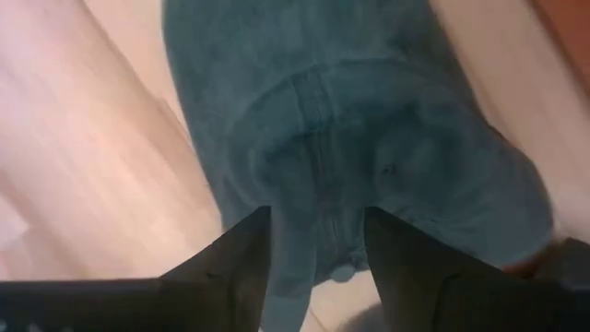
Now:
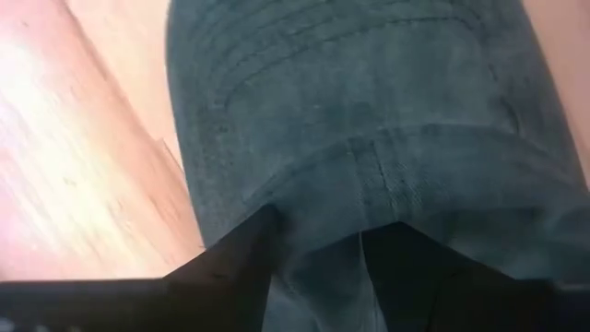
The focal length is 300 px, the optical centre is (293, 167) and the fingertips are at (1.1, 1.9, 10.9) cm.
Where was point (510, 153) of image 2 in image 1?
[404, 78]
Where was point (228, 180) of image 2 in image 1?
[214, 124]
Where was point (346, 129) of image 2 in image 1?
[287, 68]
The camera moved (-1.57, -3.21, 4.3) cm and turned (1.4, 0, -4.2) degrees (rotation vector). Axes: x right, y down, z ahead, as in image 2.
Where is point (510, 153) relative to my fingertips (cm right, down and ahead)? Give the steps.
Match in image 1: (404, 78)
Lens distortion: small
With the camera's turn undone = (404, 78) rotated by (-1.4, 0, 4.2) degrees = (409, 94)
Disparity in x = 409 - 510 = -101 px
Pixels from centre = 409 - 293 = 116 px
Depth = (focal length · move right - pixels from centre · move ahead) / disparity = (300 · (-1.57) - 116 · 4.3) / (-101) = (-471 - 498.8) / (-101) = -969.8 / (-101) = 9.6 cm
Right of the camera = (x - centre x) · depth / focal length = (510 - 293) · 9.6 / 300 = 6.9 cm
Down from the camera = (y - centre y) · depth / focal length = (153 - 167) · 9.6 / 300 = -0.4 cm
Offset = (right, down, depth) - fingertips = (6.9, -0.4, 9.6) - (1.1, 1.9, 10.9) = (5.8, -2.3, -1.3) cm
Between the fingers? no
